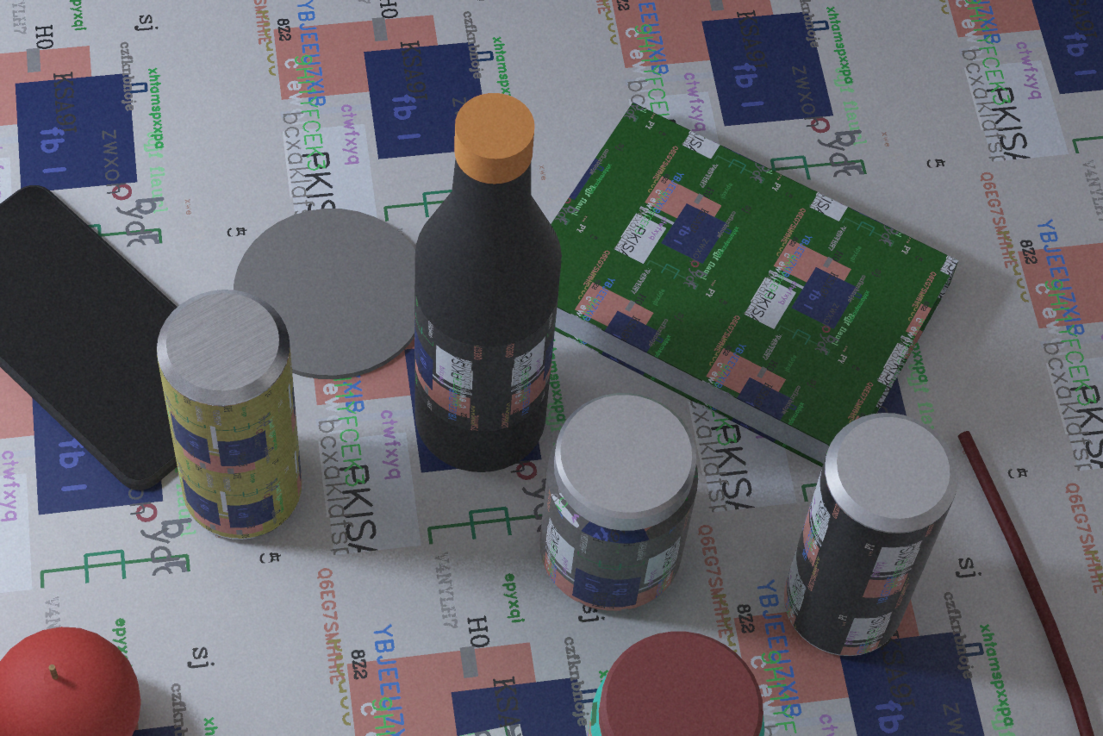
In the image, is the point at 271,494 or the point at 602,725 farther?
the point at 271,494

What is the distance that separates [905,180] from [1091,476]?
0.18 meters

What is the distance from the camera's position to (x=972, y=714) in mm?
1078

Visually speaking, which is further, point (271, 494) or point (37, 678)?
point (271, 494)

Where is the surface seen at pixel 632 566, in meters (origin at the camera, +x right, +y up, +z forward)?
(0.034, -0.084, 1.047)

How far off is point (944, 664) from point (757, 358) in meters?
0.16

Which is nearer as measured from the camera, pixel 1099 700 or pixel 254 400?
pixel 254 400

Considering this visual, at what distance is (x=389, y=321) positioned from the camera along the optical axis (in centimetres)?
115.4

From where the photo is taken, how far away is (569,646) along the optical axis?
108.4cm

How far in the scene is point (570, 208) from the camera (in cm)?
116.7

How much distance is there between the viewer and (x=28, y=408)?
112.7 centimetres

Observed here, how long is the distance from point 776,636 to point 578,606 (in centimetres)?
8.8

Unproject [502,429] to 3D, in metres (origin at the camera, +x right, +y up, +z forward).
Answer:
(-0.021, -0.027, 1.090)

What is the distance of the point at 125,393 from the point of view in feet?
3.69

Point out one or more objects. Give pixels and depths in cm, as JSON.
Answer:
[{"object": "jar", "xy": [618, 502], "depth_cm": 101.3}, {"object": "book", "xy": [739, 284], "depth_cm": 115.1}]

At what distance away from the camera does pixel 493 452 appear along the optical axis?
1107 mm

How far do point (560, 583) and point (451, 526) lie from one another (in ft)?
0.19

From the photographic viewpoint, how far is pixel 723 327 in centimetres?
114.0
